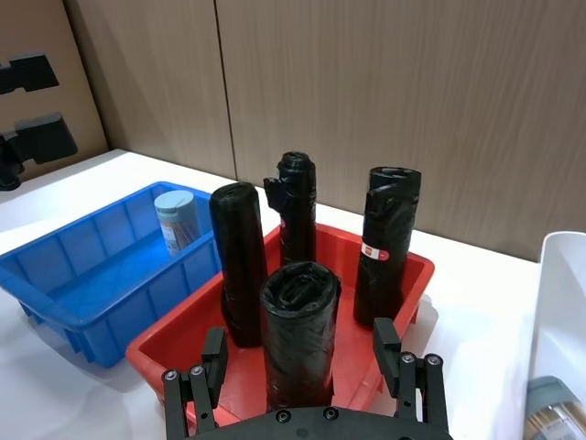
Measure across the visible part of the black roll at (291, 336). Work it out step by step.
Real span: about 4.0 cm
Edges: (263, 336), (333, 336)
Apparent span = 333 - 263 = 70 px
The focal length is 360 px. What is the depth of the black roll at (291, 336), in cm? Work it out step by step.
Depth = focal length * real span / apparent span = 360 * 4.0 / 70 = 20.6 cm
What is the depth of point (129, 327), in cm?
34.8
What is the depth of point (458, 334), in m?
0.373
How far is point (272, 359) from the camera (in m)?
0.208
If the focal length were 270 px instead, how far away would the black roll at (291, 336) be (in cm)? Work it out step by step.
Depth = focal length * real span / apparent span = 270 * 4.0 / 70 = 15.4 cm
